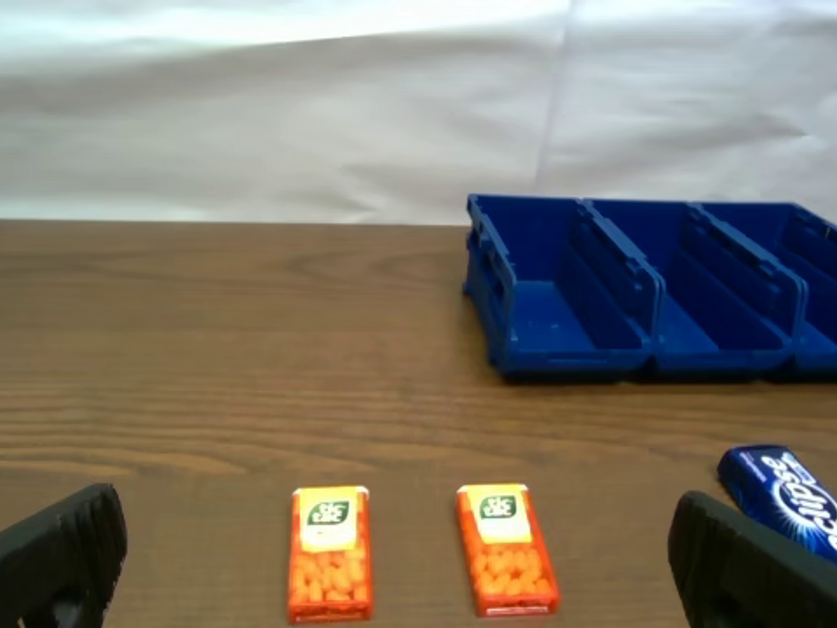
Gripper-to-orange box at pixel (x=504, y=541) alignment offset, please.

right by 4.9 centimeters, then down by 14.4 centimeters

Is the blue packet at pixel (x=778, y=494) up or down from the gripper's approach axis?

down

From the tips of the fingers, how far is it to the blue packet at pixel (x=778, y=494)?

28.1 centimeters

